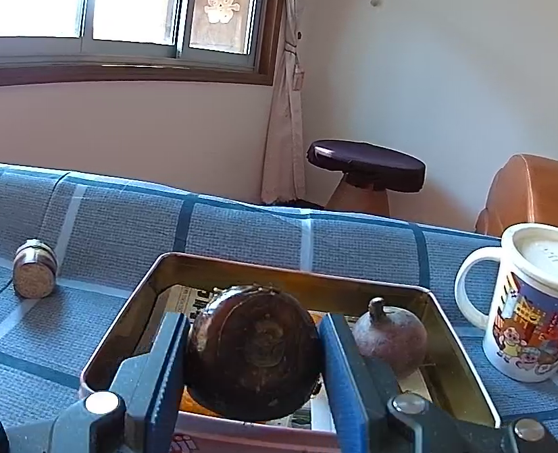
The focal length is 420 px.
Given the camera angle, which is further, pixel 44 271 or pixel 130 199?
pixel 130 199

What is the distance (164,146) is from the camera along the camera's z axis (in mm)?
1737

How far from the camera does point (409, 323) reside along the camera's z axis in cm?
24.5

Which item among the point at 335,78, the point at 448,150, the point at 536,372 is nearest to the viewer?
the point at 536,372

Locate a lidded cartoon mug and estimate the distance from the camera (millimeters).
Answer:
(541, 306), 238 millimeters

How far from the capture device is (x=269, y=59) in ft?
7.259

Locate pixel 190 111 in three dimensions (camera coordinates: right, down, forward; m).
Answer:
(-0.399, -0.524, 1.802)

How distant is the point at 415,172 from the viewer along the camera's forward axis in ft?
6.212

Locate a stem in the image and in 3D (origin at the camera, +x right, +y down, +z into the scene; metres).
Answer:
[377, 310], at (0.060, 0.051, 0.243)

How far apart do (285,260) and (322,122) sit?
231.1cm

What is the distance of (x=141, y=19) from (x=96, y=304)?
1592mm

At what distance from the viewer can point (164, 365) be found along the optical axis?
0.296 feet

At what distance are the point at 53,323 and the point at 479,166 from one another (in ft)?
7.686

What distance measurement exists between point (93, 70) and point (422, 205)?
1.916 m

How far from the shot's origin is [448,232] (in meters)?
0.377

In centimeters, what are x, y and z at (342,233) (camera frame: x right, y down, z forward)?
(5.5, 0.7, 35.6)

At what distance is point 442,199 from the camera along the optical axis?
2315mm

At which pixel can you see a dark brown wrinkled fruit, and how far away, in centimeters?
(254, 362), 10.5 centimeters

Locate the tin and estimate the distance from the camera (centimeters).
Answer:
[137,311], 24.0 centimeters

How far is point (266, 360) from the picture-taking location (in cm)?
10.5

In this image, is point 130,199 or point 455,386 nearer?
point 455,386
